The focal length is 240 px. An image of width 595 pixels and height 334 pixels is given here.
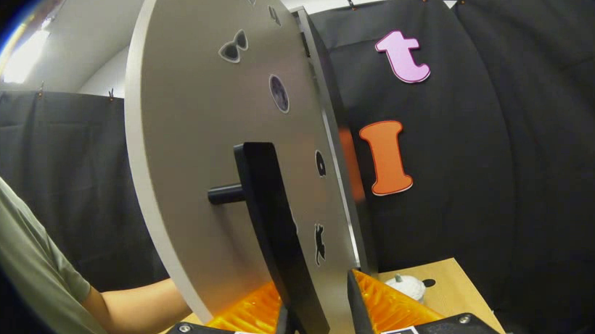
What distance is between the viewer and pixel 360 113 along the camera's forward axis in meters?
0.67

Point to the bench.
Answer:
(452, 292)

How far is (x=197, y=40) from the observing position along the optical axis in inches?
4.13

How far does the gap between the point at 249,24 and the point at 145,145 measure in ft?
0.56

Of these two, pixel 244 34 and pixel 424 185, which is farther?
pixel 424 185

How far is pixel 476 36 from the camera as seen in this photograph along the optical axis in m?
0.54

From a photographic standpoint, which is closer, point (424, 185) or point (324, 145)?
point (324, 145)

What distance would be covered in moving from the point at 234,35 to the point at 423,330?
21.8cm

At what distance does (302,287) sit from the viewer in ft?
0.32

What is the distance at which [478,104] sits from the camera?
57.0 cm

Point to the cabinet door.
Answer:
(191, 140)

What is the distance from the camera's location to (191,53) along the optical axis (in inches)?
3.93

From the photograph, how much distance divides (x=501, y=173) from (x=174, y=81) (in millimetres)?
876

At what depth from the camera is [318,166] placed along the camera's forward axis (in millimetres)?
264

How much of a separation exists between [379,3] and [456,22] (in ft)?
1.03

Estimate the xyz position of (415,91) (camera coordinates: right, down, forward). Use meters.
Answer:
(0.364, -0.270, 0.624)

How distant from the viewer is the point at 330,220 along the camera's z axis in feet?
0.84

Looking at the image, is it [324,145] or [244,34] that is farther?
[324,145]

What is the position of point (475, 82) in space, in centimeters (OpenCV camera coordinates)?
(59.6, -32.9, 56.6)
